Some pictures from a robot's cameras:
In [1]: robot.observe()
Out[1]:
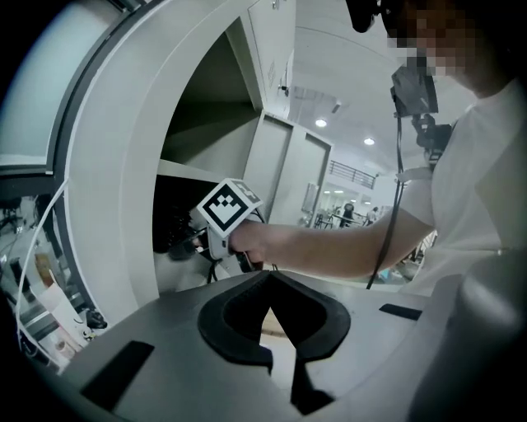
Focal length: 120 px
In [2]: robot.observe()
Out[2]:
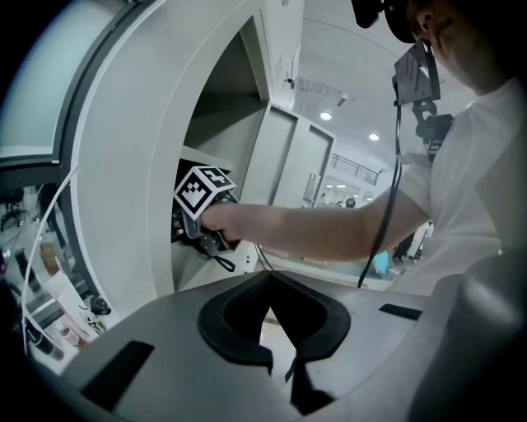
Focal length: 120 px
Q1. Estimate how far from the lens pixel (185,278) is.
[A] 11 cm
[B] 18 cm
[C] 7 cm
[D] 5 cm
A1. [B]

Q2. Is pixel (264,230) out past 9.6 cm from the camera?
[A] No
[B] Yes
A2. [B]

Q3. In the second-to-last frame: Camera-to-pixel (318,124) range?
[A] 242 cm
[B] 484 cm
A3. [B]

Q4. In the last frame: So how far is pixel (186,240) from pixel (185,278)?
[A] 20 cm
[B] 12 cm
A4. [B]

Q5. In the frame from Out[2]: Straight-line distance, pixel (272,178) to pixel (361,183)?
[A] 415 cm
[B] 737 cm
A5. [B]

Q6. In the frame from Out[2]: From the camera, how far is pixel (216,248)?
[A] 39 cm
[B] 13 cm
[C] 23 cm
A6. [C]

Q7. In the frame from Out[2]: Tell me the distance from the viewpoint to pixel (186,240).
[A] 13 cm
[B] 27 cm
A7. [B]

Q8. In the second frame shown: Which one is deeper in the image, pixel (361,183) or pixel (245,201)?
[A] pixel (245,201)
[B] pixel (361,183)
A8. [B]

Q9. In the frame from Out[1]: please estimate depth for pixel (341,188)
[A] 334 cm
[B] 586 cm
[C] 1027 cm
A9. [B]

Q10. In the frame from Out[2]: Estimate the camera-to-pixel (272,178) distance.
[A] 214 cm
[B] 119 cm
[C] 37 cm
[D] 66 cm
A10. [C]

